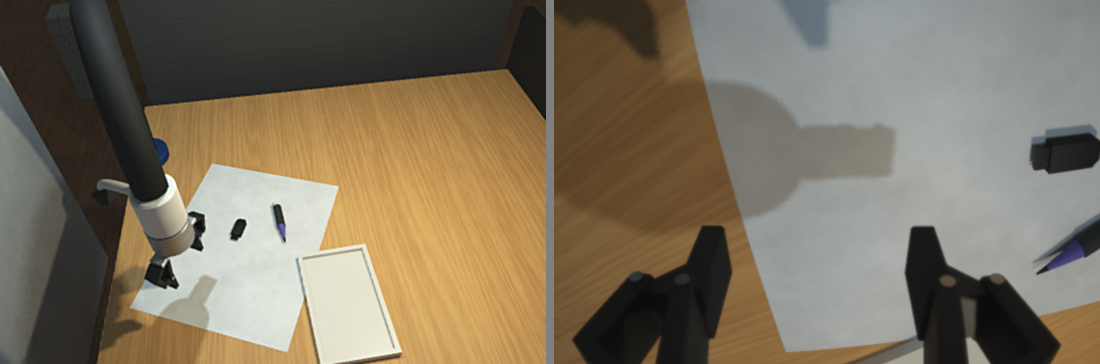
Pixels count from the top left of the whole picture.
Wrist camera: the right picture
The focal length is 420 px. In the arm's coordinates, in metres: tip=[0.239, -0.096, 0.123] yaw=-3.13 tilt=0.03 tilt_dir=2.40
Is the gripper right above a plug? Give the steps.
Plug: pixel (1067, 154)
Going straight down, the gripper lands at: (818, 143)
Offset right in the picture ≈ 0.142 m
Offset up in the picture ≈ -0.001 m
Picture right, in the arm's axes = (cos(yaw), sin(yaw)) = (cos(-3.13), sin(-3.13)) = (-1.000, -0.012)
Picture up, in the arm's axes = (-sin(yaw), cos(yaw)) = (0.012, -1.000)
Move = offset right × picture right + offset up × picture up = 0.142 × (-1.000, -0.012) + (-0.001) × (0.012, -1.000) = (-0.142, -0.001) m
Target = tip + move = (0.239, -0.096) + (-0.142, -0.001) = (0.097, -0.097) m
Length of the move = √((-0.142)² + (-0.001)²) = 0.142 m
Lined up (within 0.02 m)? 0.142 ≥ 0.02, so no
